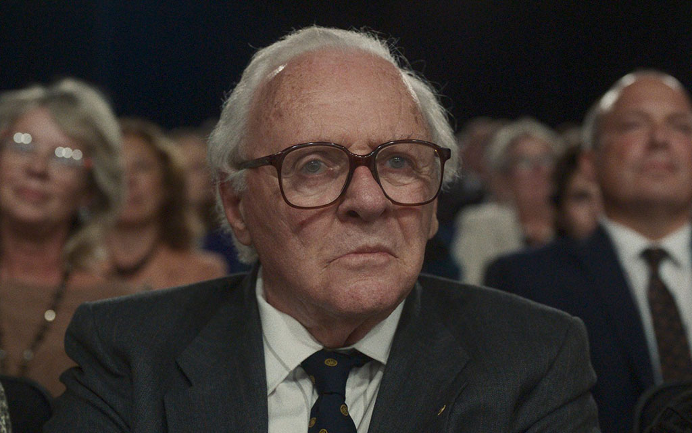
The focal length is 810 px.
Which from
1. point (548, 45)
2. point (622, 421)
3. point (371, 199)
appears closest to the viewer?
point (371, 199)

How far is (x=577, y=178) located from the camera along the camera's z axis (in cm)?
406

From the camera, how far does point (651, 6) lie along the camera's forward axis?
6945 mm

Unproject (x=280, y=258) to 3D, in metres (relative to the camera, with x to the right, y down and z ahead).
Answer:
(-0.13, 0.08, 1.55)

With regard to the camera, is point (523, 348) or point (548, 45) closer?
point (523, 348)

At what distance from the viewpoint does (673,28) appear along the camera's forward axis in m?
6.84

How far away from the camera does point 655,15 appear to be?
695 centimetres

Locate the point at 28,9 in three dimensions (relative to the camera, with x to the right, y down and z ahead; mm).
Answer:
(-2211, -1439, 5617)

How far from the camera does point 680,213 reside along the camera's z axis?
2727 millimetres

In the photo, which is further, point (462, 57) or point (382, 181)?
point (462, 57)

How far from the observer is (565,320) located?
1.67 metres

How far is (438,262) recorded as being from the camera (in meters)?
2.88

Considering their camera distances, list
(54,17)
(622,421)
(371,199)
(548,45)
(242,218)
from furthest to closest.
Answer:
(548,45)
(54,17)
(622,421)
(242,218)
(371,199)

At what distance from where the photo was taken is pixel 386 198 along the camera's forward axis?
1.49m

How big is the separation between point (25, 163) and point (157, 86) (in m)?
5.63

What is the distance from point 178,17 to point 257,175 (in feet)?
23.2

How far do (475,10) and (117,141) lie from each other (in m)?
5.71

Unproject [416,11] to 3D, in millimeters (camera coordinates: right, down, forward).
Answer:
(671, -1949, 7660)

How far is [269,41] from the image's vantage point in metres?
8.10

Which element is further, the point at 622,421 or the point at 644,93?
the point at 644,93

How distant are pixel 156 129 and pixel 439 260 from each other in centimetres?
192

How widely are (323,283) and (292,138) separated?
0.28 m

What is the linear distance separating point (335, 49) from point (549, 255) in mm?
1370
